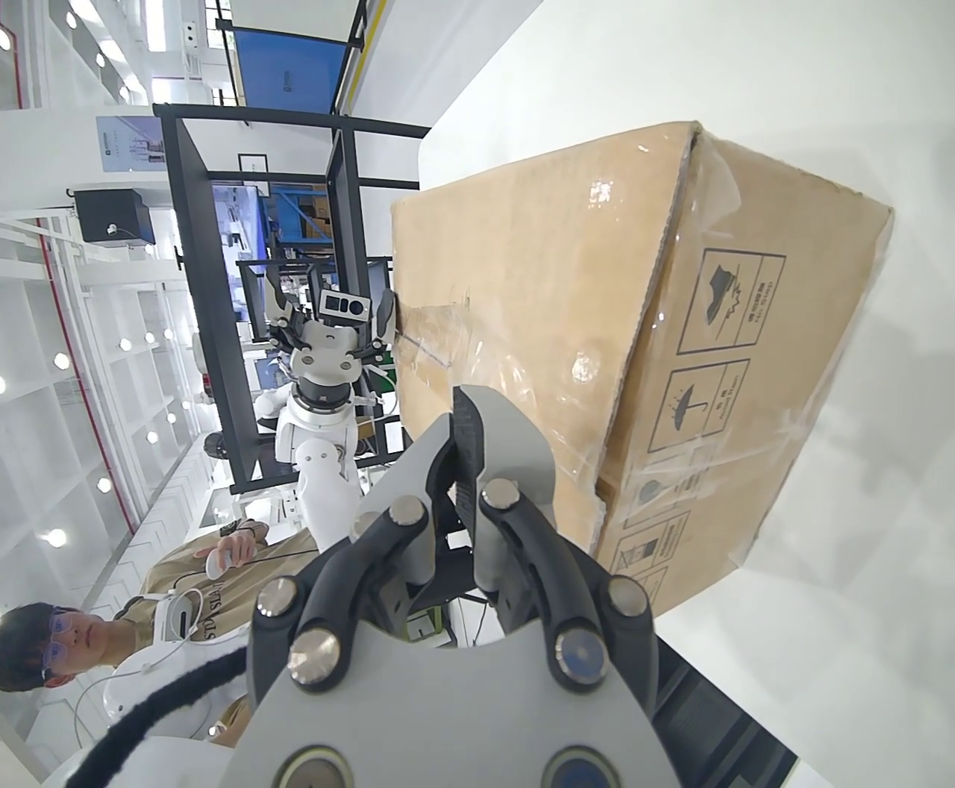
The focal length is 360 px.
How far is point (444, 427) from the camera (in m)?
0.115
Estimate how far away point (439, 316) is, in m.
0.251
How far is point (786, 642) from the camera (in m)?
0.225
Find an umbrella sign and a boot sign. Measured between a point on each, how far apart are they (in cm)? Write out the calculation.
Umbrella sign: pixel (691, 407), depth ~ 13.0 cm
Boot sign: pixel (736, 295), depth ~ 11.5 cm
Difference in the image plane ~ 3.9 cm
Depth difference = 13.0 - 11.5 = 1.5 cm
Straight-line distance = sqrt(difference in the image plane**2 + depth difference**2) = sqrt(3.9**2 + 1.5**2) = 4.2 cm
